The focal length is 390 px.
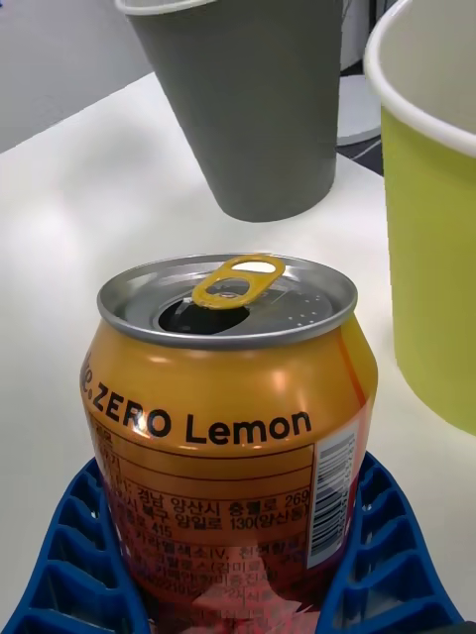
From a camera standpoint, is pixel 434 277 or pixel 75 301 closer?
pixel 434 277

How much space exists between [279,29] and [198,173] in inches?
11.90

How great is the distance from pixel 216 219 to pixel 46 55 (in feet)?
4.00

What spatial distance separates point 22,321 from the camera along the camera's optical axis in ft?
1.55

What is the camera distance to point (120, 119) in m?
0.80

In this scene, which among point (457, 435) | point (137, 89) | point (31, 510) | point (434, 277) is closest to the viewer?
point (434, 277)

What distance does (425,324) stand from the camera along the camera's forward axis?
0.747 ft

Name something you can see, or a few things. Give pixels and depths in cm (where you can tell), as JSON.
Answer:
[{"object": "green bin", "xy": [430, 219], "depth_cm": 16.0}, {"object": "can", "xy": [228, 416]}]

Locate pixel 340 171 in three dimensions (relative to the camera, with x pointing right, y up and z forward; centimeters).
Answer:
(13.6, 18.9, 49.5)

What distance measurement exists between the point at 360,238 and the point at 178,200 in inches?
10.67

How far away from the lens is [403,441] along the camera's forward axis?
0.29 m

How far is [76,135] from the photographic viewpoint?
801mm

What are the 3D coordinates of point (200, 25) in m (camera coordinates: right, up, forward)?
(-0.025, 0.225, 0.293)

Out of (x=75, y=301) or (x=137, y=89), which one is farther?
(x=137, y=89)

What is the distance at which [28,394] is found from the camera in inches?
15.76

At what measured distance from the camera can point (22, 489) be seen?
33.5cm

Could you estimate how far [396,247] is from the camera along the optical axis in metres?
0.21

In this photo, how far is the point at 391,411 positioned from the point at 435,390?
42mm
